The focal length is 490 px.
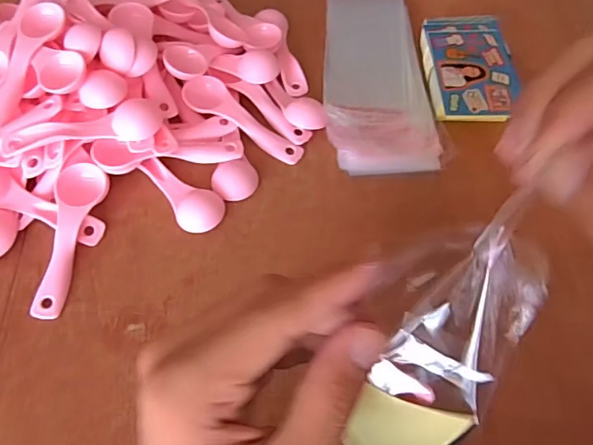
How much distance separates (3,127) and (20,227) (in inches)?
2.99

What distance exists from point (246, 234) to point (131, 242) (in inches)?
3.45

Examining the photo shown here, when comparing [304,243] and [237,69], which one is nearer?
[304,243]

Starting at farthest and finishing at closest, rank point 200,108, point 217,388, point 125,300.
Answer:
point 200,108 → point 125,300 → point 217,388

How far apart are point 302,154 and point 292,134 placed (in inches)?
0.83

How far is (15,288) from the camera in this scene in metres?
0.355

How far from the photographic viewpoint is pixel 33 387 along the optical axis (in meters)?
0.321

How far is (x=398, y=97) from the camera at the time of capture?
0.437 metres

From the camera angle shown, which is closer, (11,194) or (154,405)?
(154,405)

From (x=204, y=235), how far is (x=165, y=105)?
0.387 ft

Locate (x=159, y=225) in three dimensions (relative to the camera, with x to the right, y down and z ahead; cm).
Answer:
(-10.6, 0.2, 38.1)

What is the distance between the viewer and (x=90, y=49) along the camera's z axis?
0.377m

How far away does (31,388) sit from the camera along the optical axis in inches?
12.65

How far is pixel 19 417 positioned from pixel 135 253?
0.411 feet

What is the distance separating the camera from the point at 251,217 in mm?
384

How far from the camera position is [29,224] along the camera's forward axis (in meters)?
0.374

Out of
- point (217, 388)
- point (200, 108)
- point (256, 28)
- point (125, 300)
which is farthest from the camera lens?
point (256, 28)

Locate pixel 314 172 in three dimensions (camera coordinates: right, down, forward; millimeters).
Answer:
(14, -42, 406)

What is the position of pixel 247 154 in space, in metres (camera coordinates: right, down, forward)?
(-0.041, -0.057, 0.408)

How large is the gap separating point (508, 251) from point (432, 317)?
0.035 m

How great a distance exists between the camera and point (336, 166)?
0.406 metres

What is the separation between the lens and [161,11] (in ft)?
1.480

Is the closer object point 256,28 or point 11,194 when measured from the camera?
point 11,194
